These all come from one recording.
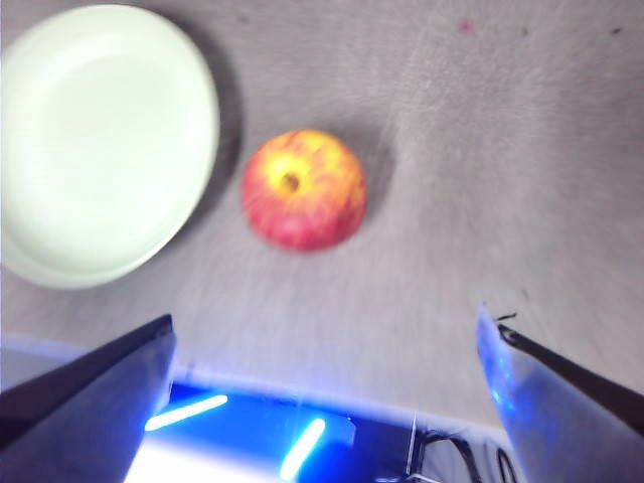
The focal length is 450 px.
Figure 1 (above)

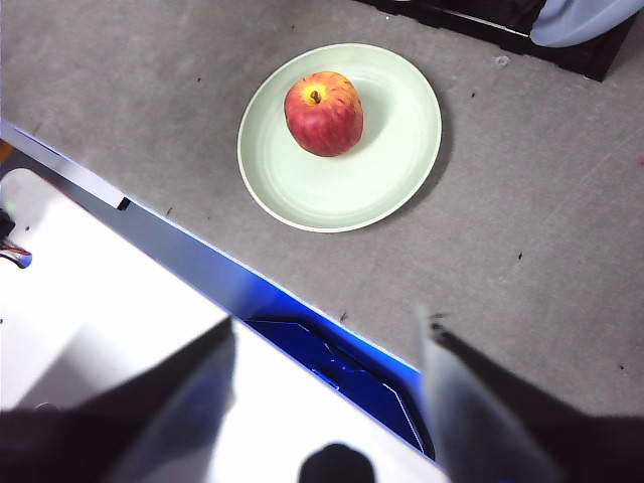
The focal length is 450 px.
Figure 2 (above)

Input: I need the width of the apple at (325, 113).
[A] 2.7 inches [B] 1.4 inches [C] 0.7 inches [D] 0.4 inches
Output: A
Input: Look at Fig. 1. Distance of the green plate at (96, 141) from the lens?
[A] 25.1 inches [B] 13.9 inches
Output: B
